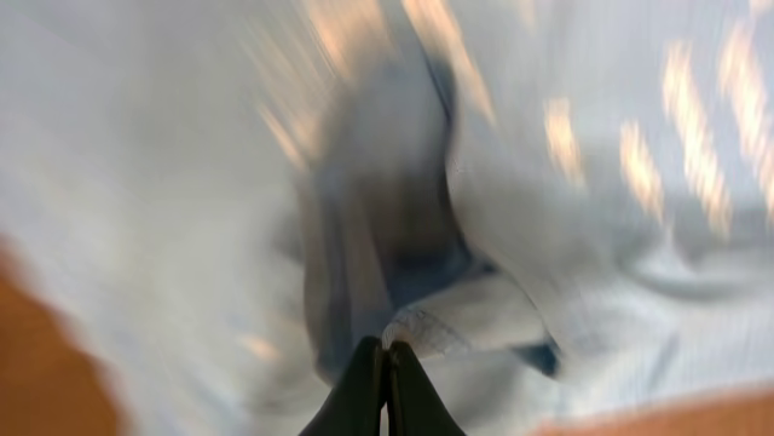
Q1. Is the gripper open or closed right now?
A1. Closed, or nearly so

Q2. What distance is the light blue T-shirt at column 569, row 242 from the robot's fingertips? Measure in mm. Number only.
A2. 96

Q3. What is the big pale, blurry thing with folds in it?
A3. It is a crumpled piece of light grey-blue fabric, possibly a garment.

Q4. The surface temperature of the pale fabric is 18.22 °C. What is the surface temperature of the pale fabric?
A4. 18.22 °C

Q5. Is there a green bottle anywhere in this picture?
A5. No

